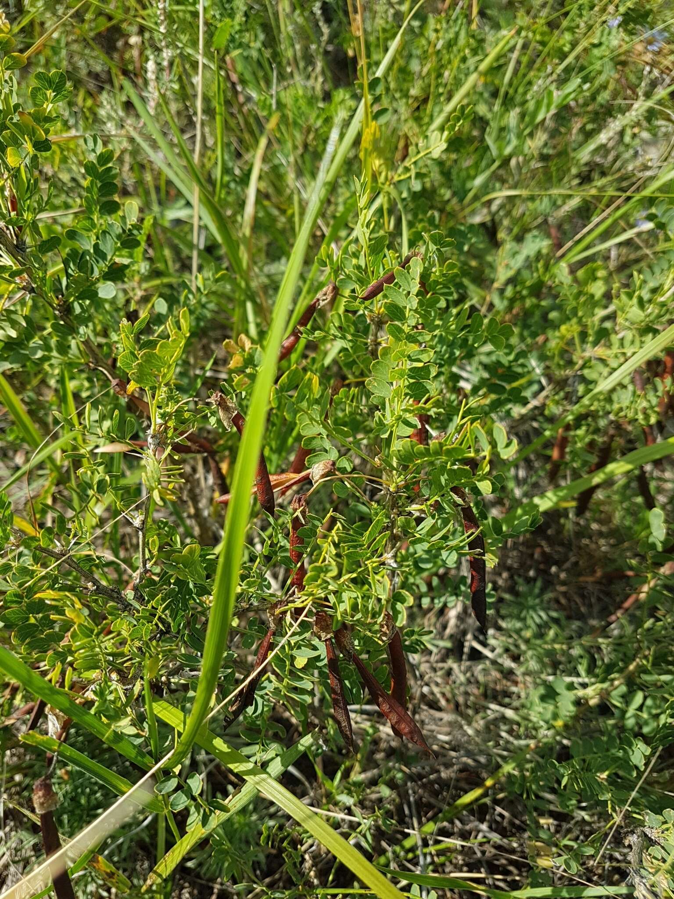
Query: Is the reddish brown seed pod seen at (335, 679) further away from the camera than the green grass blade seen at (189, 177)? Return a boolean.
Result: false
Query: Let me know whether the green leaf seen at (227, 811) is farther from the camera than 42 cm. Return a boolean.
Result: false
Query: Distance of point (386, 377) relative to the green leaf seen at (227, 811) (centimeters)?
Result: 11.8 cm
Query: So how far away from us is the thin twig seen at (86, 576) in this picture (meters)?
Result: 0.219 m
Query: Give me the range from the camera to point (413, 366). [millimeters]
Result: 207 mm
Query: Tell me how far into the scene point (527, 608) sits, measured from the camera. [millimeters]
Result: 317 mm
